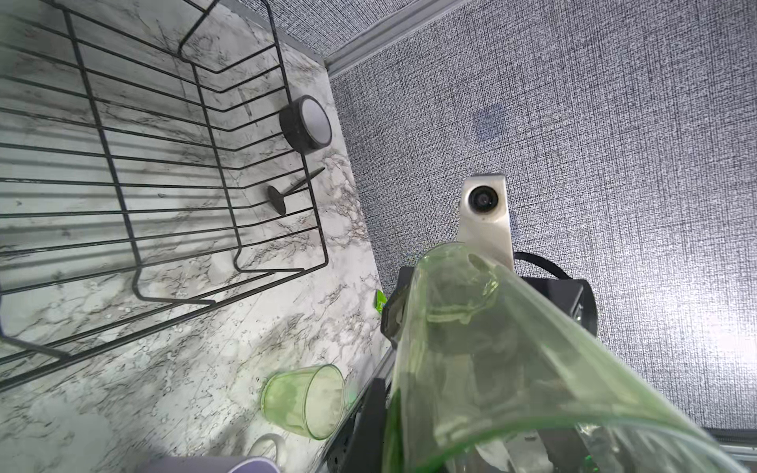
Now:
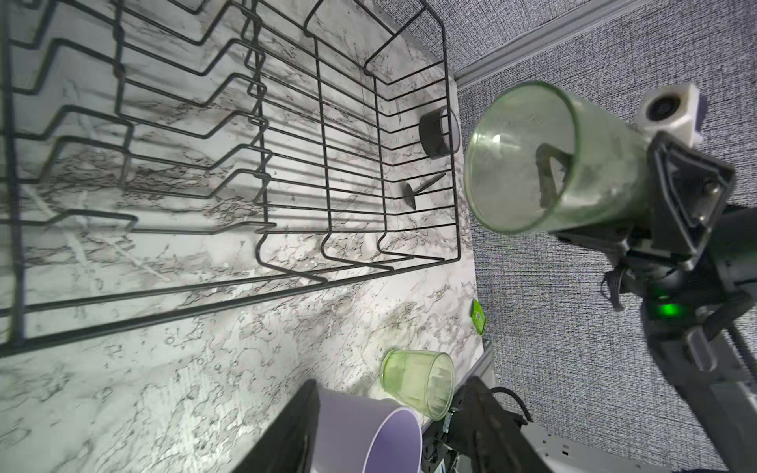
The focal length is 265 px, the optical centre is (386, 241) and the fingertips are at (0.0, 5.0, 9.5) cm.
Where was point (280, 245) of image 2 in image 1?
[50, 301]
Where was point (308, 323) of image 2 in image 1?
[127, 388]
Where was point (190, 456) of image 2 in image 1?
out of view
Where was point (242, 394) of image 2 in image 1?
out of view
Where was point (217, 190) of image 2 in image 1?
out of view
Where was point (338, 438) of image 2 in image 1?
out of view
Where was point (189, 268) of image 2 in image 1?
out of view
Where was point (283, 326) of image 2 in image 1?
[75, 406]
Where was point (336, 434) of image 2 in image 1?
out of view
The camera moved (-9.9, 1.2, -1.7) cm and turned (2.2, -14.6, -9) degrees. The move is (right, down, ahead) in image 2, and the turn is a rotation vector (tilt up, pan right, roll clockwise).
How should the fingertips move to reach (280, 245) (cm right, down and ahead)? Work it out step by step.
Same point in image 1: (50, 301)
Lens distortion: small
With the camera's turn undone = (50, 301) rotated by (-2.2, 14.6, 9) degrees = (180, 260)
Disparity in x = 180 - 280 = -100 px
Pixels from centre = 180 - 386 = -206 px
Depth = (focal length * move right - pixels from centre * move ahead) / disparity = (265 * (-9.9) - (-206) * (-1.7)) / (-100) = (-2623.5 - 350.2) / (-100) = -2973.7 / (-100) = 29.7 cm
Right of the camera = (x - centre x) * depth / focal length = (280 - 386) * 29.7 / 265 = -11.9 cm
Down from the camera = (y - centre y) * depth / focal length = (245 - 241) * 29.7 / 265 = 0.4 cm
From the fingertips = (right, down, depth) - fingertips = (-11.9, 0.4, 29.7) - (0.0, 5.0, 9.5) = (-11.9, -4.6, 20.2) cm
Between the fingers? no
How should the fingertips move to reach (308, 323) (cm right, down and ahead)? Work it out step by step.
Same point in image 1: (127, 388)
Lens distortion: small
With the camera's turn undone = (127, 388) rotated by (-2.2, 14.6, 9) degrees = (216, 342)
Disparity in x = 216 - 308 = -92 px
Pixels from centre = 216 - 386 = -170 px
Depth = (focal length * move right - pixels from centre * move ahead) / disparity = (265 * (-9.9) - (-170) * (-1.7)) / (-92) = (-2623.5 - 289) / (-92) = -2912.5 / (-92) = 31.7 cm
Right of the camera ~ -9.3 cm
Down from the camera ~ 9.2 cm
From the fingertips = (right, down, depth) - fingertips = (-9.3, 9.2, 31.7) - (0.0, 5.0, 9.5) = (-9.3, 4.2, 22.2) cm
Between the fingers? no
